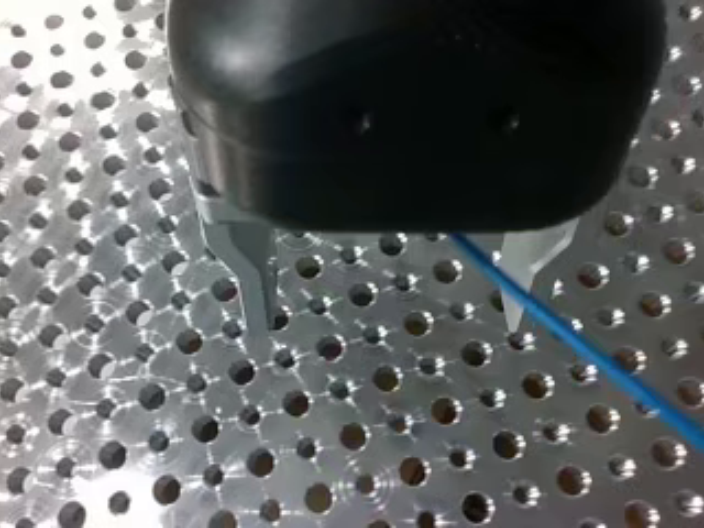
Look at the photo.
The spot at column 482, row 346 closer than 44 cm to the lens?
yep

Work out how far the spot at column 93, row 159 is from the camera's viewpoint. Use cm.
24.0

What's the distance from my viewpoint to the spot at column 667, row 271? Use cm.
21.2

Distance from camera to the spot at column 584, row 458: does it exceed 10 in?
nope

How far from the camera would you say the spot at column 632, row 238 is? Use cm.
21.7

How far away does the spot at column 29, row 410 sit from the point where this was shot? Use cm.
20.7

